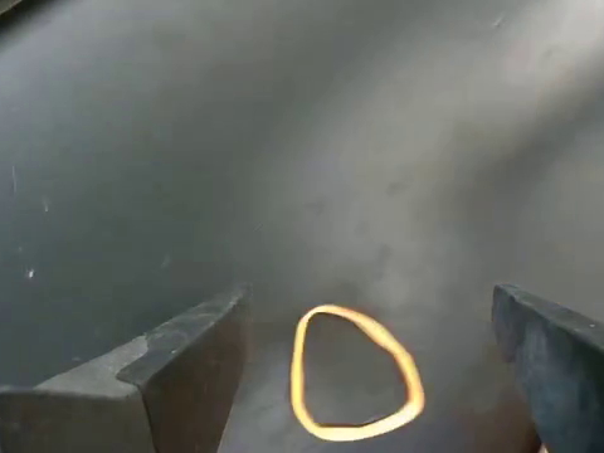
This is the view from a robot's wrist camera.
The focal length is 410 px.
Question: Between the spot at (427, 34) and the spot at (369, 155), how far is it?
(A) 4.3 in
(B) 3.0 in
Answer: B

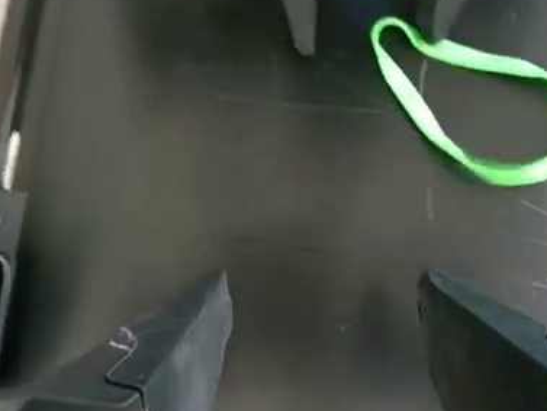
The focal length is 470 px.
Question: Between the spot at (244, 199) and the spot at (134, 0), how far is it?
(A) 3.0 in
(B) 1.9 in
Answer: A

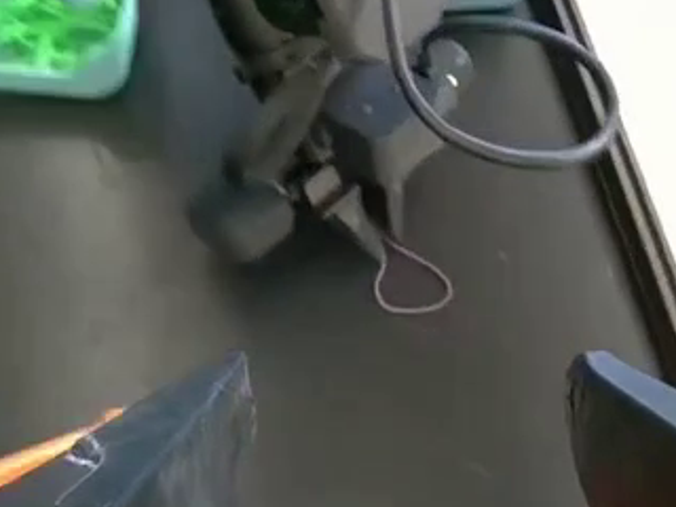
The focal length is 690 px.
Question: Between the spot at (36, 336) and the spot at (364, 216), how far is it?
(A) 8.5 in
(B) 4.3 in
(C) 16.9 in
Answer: A

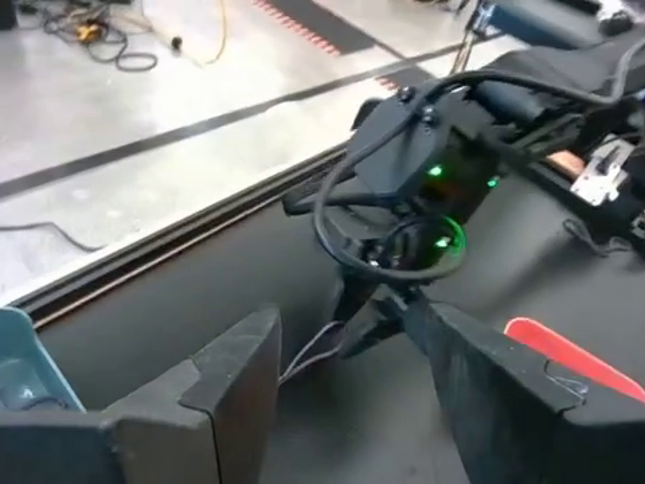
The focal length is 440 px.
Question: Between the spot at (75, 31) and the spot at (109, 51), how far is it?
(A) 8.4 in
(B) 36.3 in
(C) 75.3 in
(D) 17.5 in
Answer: A

